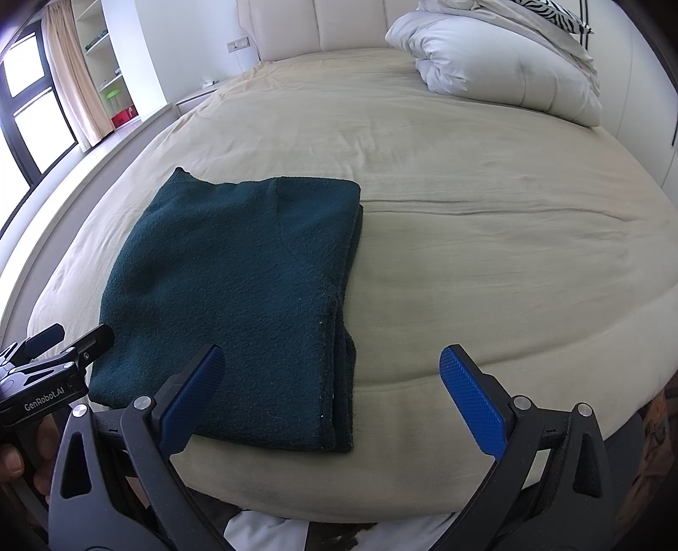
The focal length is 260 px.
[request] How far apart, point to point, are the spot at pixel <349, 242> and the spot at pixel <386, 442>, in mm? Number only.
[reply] 139
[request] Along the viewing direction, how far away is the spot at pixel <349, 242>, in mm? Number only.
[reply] 192
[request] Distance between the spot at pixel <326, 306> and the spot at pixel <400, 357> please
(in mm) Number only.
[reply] 61
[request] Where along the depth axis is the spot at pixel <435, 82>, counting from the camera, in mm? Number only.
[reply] 502
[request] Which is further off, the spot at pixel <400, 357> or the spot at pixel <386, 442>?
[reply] spot at pixel <400, 357>
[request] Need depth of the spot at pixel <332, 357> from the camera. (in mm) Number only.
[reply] 138
